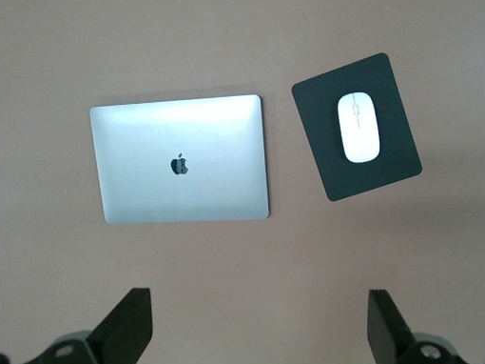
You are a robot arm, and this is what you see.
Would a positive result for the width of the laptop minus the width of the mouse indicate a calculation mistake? no
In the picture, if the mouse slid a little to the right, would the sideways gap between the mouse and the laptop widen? yes
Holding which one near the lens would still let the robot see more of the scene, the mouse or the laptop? the mouse
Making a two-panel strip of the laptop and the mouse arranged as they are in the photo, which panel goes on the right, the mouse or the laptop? the mouse
